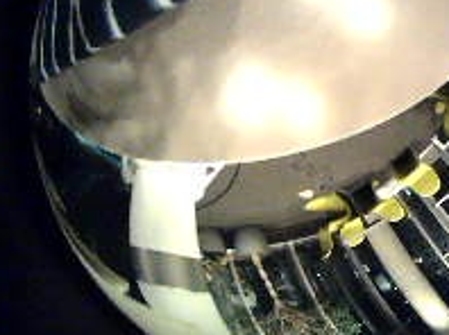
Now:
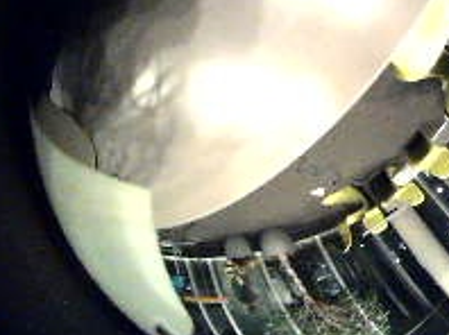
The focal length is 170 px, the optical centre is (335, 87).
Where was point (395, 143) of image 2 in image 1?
[386, 156]
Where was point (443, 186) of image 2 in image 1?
[422, 206]
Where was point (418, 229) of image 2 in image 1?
[394, 245]
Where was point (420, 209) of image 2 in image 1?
[397, 226]
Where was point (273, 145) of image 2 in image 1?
out of view
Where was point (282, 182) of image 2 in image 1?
[276, 177]
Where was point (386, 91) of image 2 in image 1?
hidden
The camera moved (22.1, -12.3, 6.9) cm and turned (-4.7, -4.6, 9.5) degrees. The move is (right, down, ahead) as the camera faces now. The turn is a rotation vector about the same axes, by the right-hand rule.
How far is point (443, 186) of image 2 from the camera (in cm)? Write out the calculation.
Same point in image 1: (422, 206)
Lens distortion: too large to triangulate
Depth by eye ≈ 311.8 cm
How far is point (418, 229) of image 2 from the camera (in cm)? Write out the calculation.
Same point in image 1: (394, 245)
Lens distortion: too large to triangulate
Depth by eye ≈ 244.2 cm
